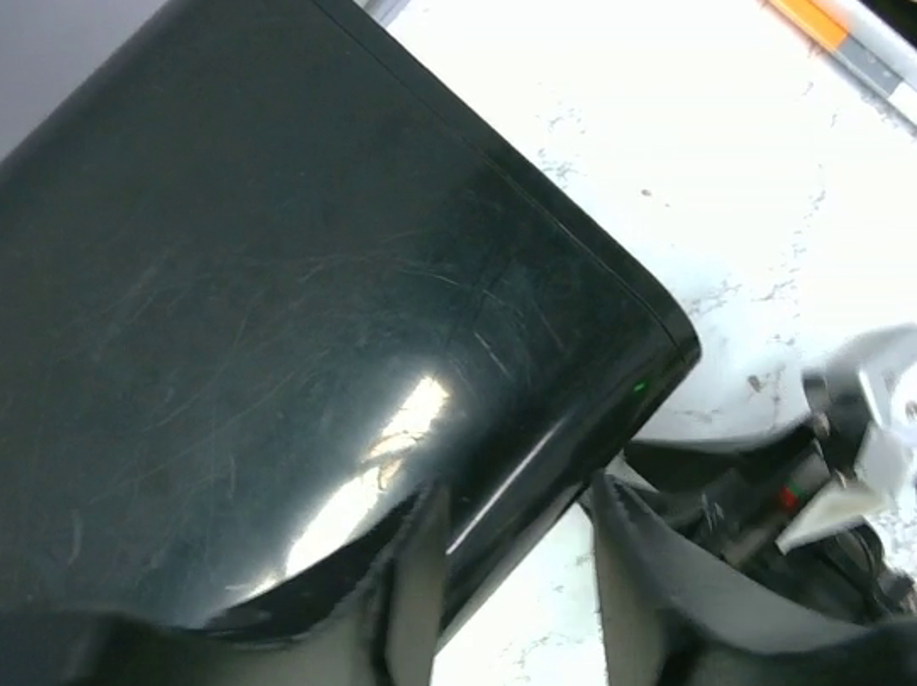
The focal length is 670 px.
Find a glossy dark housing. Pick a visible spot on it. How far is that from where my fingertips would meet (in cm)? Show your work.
Where the fingertips would meet: pixel (517, 492), depth ~ 14.9 cm
Glossy dark housing: pixel (283, 297), depth ~ 18.1 cm
Forward = object depth - fingertip depth = 18.1 - 14.9 = 3.2 cm
Right of the fingertips ~ -6.4 cm
Down from the fingertips ~ -4.9 cm
Straight-line distance = sqrt(forward**2 + right**2 + down**2) = sqrt(3.2**2 + (-6.4)**2 + (-4.9)**2) = 8.7 cm
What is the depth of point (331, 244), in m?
0.183
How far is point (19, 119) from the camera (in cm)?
29.0
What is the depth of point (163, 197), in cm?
18.0
